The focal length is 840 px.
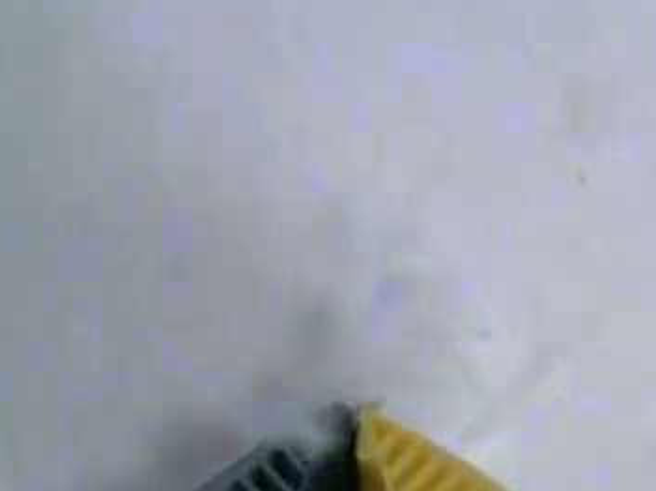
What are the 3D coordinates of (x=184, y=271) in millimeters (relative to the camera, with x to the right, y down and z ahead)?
(-21, 4, 128)

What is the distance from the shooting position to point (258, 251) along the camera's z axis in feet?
0.418

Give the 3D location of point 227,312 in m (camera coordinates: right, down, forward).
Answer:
(-0.015, 0.010, 0.128)

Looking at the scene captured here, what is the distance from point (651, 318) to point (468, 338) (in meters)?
0.028

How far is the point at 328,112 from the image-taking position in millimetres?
126

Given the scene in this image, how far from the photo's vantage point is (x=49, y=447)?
12.9 centimetres

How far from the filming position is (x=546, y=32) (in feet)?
0.409

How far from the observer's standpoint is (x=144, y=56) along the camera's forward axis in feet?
0.419

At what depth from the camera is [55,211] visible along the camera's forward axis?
0.129m

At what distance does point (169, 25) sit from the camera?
0.418 feet

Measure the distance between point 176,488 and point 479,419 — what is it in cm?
4.7

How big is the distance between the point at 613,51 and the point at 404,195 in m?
0.038

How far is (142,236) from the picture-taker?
12.8 cm

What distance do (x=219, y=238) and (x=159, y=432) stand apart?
1.20 inches

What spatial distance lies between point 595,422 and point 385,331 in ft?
0.115

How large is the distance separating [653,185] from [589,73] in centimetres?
1.9

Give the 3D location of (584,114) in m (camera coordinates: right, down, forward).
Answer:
(0.038, -0.020, 0.125)

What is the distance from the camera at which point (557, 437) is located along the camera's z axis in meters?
0.126
